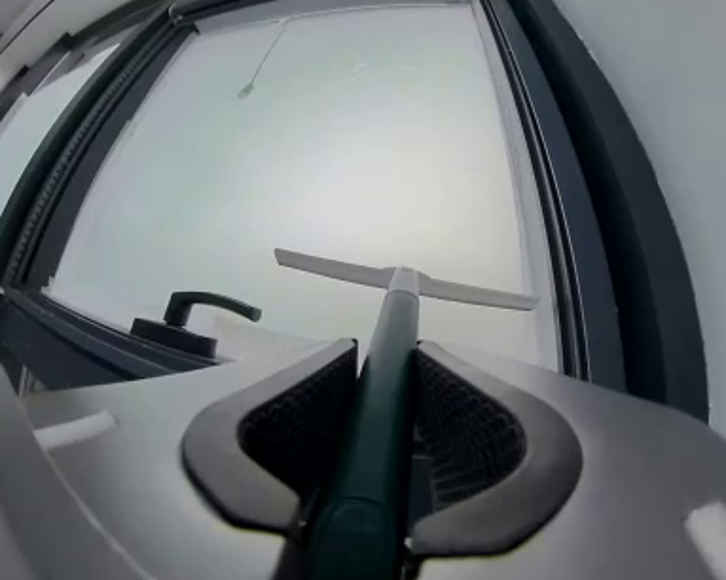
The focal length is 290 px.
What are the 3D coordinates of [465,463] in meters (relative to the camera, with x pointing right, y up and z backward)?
(0.028, -0.051, -0.078)

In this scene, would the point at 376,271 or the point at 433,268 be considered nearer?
the point at 376,271

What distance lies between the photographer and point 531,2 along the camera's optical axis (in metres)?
0.229

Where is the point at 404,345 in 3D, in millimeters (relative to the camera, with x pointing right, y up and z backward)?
(17, -23, -119)

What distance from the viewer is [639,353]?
0.505 ft

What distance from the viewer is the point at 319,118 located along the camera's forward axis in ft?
1.218

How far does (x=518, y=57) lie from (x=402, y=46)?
250 mm

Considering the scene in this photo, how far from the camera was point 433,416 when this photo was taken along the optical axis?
97 mm

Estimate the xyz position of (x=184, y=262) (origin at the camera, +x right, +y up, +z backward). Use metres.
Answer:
(-0.228, 0.025, -0.345)

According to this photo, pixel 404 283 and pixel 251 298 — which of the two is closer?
pixel 404 283

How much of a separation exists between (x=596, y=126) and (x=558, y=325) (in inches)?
7.18

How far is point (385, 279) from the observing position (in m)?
0.222

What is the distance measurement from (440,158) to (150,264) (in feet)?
1.358

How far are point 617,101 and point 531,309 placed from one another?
0.742 feet

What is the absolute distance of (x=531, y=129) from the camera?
0.237 metres

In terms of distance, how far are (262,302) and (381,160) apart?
22.1 centimetres

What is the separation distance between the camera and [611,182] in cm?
17.4

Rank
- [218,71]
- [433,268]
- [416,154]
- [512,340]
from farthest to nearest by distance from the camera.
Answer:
[218,71], [416,154], [433,268], [512,340]

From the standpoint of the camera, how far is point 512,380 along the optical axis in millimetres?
73

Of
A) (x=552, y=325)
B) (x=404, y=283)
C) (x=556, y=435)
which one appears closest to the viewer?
(x=556, y=435)

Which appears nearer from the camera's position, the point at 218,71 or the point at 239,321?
the point at 239,321

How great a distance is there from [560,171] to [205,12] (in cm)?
82.8

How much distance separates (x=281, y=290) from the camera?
314 millimetres
